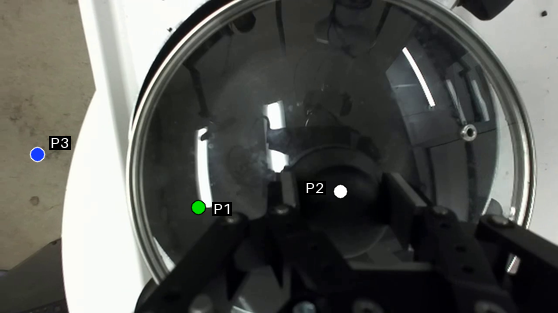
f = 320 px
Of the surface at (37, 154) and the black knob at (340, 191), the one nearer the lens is the black knob at (340, 191).
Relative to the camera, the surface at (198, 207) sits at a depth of 20.8 cm.
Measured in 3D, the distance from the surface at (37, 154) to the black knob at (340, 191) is 143.9 cm.
